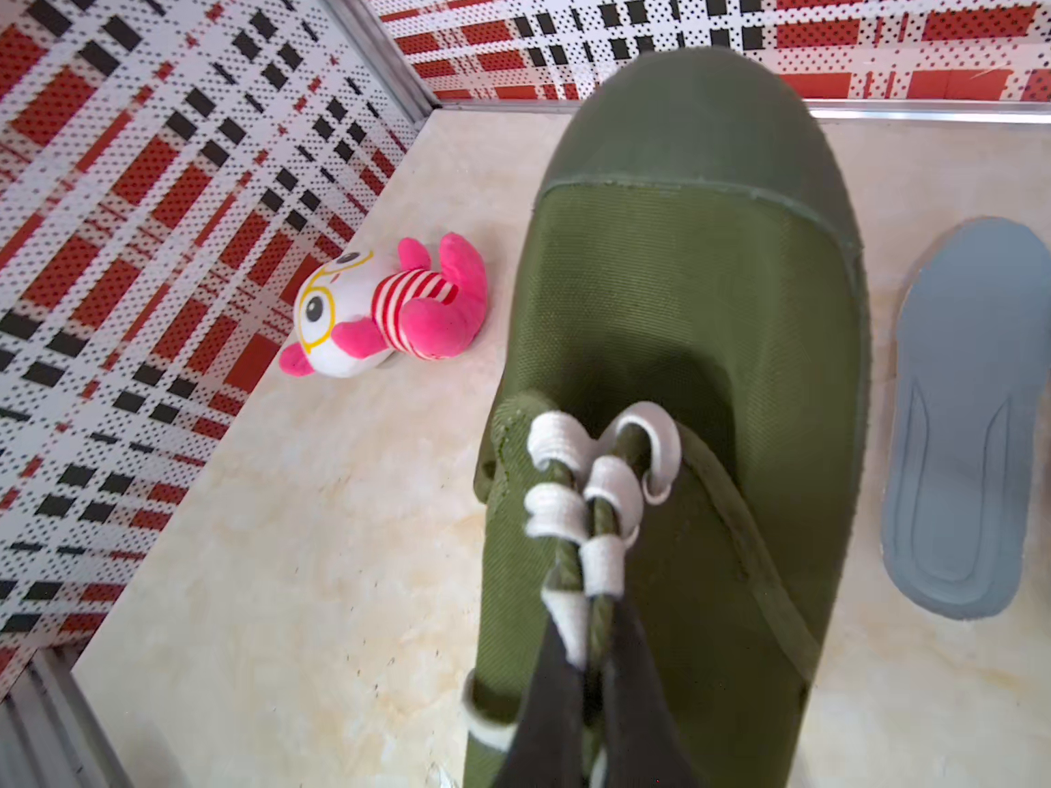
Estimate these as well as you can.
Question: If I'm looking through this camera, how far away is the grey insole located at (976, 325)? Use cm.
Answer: That's 29.5 cm.

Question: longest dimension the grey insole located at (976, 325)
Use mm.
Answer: I make the grey insole located at (976, 325) about 248 mm.

